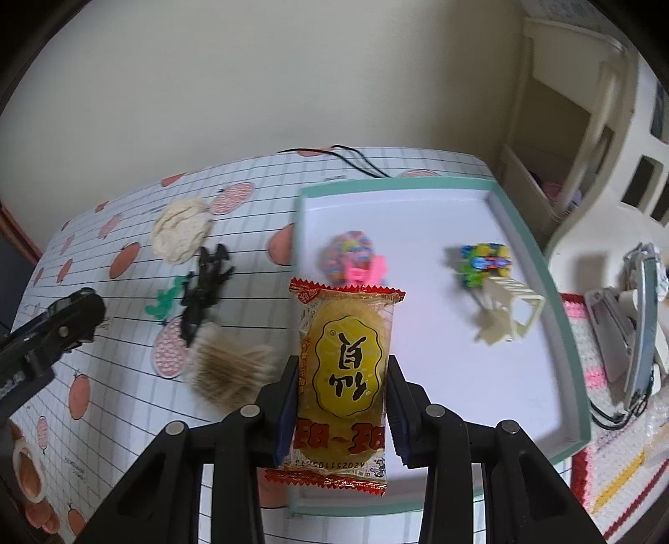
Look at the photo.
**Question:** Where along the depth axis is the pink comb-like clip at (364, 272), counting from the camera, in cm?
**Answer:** Its depth is about 19.0 centimetres.

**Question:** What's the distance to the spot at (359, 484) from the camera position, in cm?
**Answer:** The depth is 8.6 centimetres.

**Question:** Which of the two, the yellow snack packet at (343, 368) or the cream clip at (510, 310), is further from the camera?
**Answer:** That would be the cream clip.

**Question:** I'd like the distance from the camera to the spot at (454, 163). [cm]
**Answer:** That's 32.2 centimetres.

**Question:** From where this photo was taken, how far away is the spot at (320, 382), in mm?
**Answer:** 100 millimetres, roughly.

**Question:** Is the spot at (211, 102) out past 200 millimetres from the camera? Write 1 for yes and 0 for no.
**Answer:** 1

